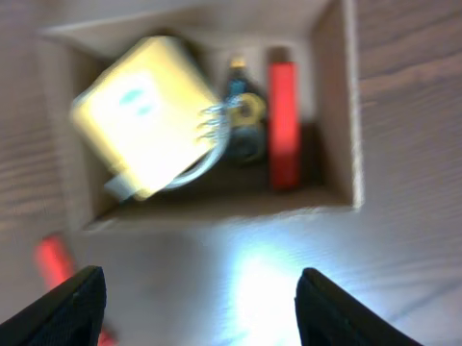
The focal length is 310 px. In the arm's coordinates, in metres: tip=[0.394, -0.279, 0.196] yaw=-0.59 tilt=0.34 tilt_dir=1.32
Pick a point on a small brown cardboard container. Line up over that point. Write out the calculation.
Small brown cardboard container: pixel (259, 29)
Going straight down, the gripper lands at: (222, 180)
Error right in the image ≈ 0.027 m
Error up in the image ≈ 0.128 m
Image right, in the arm's axes = (cos(yaw), sin(yaw)) = (cos(-0.59), sin(-0.59)) = (0.831, -0.556)
Image up, in the arm's axes = (-sin(yaw), cos(yaw)) = (0.556, 0.831)
Move = error right × image right + error up × image up = 0.027 × (0.831, -0.556) + 0.128 × (0.556, 0.831) = (0.094, 0.091) m
Target = tip + move = (0.394, -0.279) + (0.094, 0.091) = (0.488, -0.188) m
Length of the move = √(0.094² + 0.091²) = 0.131 m
Lined up to begin with (within 0.02 m)? 0.131 ≥ 0.02, so no
